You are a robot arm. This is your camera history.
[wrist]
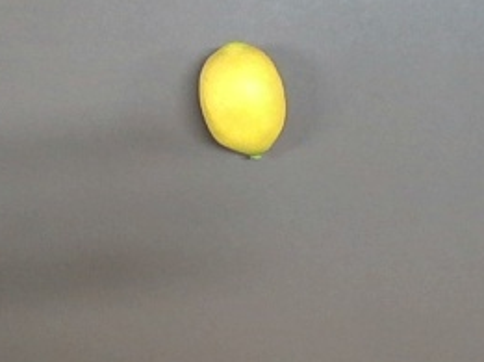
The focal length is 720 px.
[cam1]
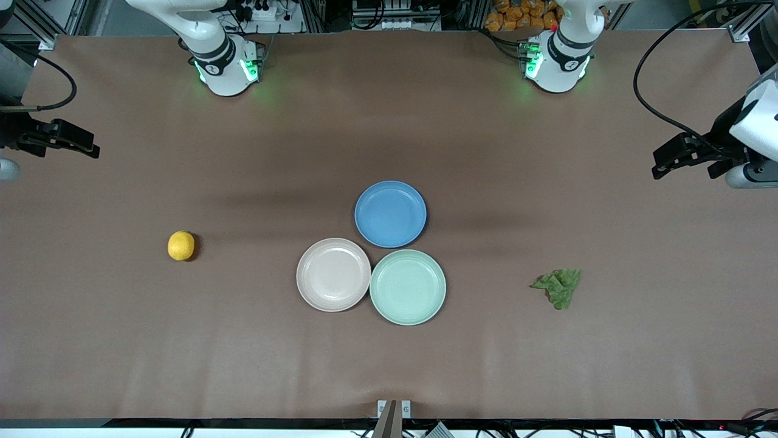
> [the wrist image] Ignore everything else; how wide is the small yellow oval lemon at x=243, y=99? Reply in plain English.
6.3 centimeters, roughly.
